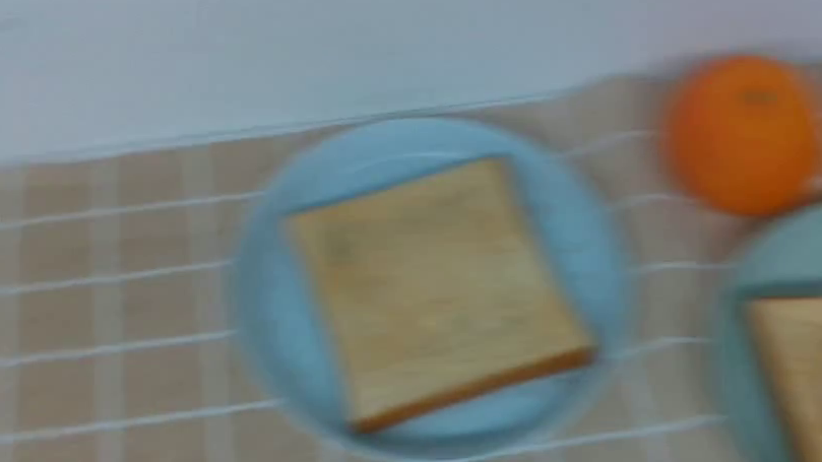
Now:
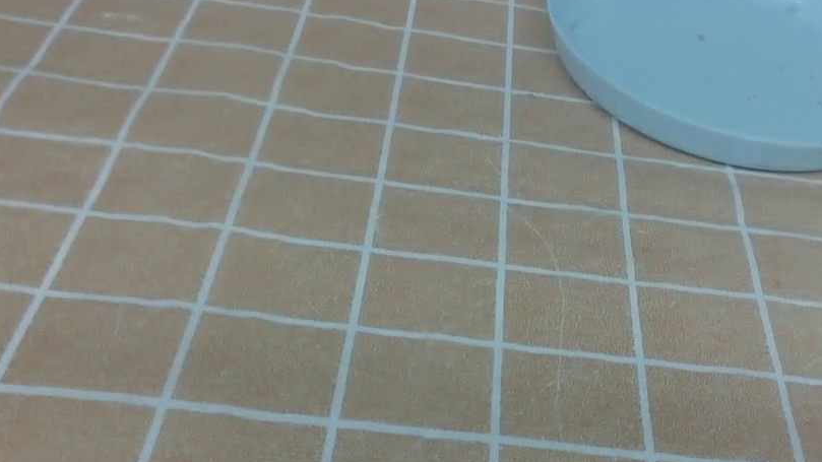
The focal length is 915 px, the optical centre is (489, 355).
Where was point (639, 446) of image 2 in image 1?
out of view
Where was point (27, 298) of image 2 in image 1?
out of view
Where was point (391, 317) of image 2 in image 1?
out of view
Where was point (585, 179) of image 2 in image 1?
out of view
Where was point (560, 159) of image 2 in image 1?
out of view
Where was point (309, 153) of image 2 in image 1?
out of view
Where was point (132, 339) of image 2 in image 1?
out of view
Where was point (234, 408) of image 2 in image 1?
out of view
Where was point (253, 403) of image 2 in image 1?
out of view
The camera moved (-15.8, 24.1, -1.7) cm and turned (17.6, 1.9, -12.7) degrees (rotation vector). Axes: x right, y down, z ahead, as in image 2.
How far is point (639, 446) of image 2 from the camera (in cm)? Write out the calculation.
Match in image 1: out of view, so can't triangulate
Depth by eye ≈ 28.4 cm
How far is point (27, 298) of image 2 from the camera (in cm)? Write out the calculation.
Match in image 1: out of view, so can't triangulate
Depth by eye ≈ 28.7 cm
